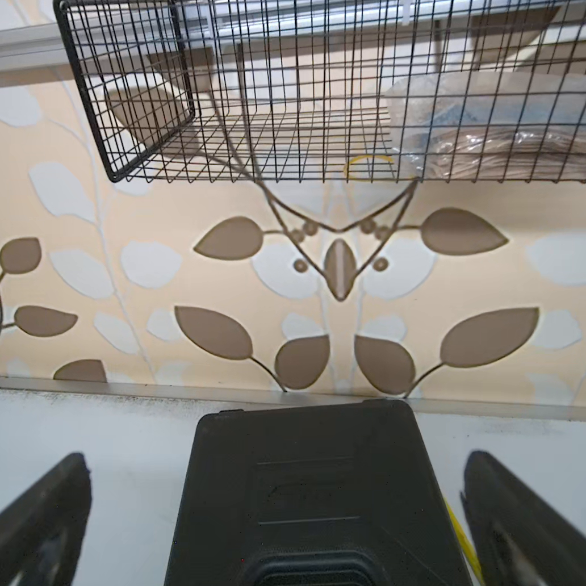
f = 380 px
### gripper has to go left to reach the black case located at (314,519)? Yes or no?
no

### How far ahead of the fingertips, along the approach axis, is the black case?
around 13.1 centimeters

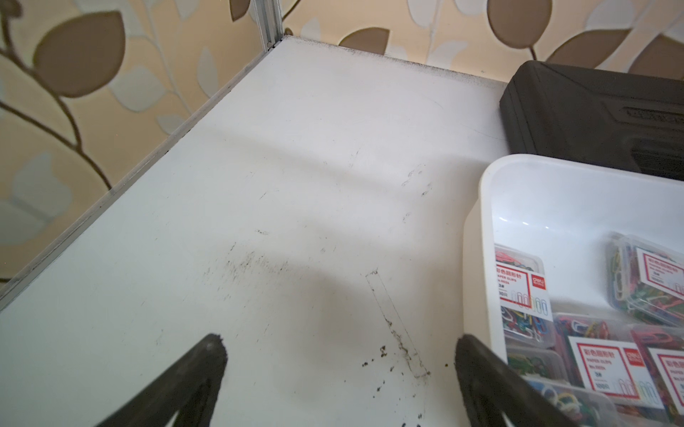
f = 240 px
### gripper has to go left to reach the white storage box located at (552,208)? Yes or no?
no

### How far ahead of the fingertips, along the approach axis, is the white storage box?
around 14.2 centimeters

